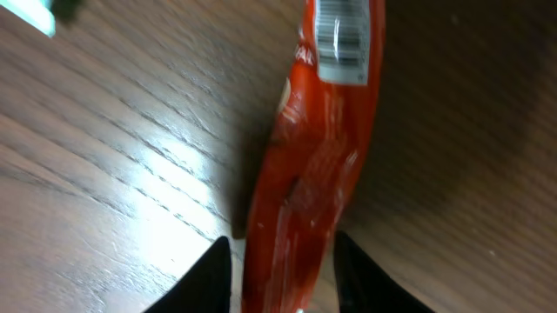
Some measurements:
**Which way is the red pack @ (325, 113) from the gripper, left or right? Tell me briefly.**
Right, no doubt.

**Which way is the barcode @ (341, 14) from the gripper, left or right? Tell me briefly.**
Right, no doubt.

**What's the depth to the red pack @ (325, 113) in centimetres? Tell me briefly.**
7.9 cm or so.

**Looking at this photo, what's the depth of the barcode @ (341, 14) in centimetres? Tell me briefly.**
Looks like 6.8 cm.

**Which vertical way does the arm shift, in its camera's picture, to aim straight at the red pack @ (325, 113)? Tell me briefly.**
Move the hand up.

**how much up/down does the arm need to go, in the gripper frame, to face the barcode @ (341, 14) straight on
In centimetres, please. Tell me briefly.**
7.4 cm up in the wrist view.

